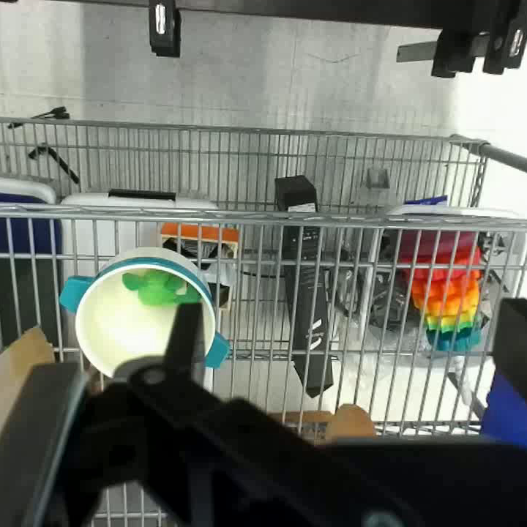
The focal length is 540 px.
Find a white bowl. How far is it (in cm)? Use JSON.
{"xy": [113, 330], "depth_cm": 51.9}
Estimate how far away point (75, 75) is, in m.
1.145
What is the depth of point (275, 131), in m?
1.194
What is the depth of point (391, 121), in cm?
123.9
